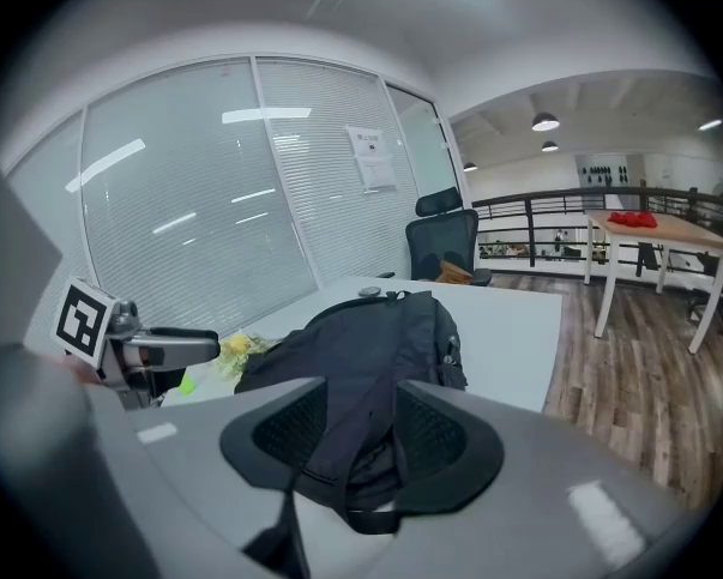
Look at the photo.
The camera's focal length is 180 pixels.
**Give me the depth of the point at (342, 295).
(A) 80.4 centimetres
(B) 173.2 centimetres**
A

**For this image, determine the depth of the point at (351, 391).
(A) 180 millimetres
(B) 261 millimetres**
B

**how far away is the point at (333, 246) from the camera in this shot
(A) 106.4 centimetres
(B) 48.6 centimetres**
A

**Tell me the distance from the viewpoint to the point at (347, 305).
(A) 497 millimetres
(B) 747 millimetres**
A

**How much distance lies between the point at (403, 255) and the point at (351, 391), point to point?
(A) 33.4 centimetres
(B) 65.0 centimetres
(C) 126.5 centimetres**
C

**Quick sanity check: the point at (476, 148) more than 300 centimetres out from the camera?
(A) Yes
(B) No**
A

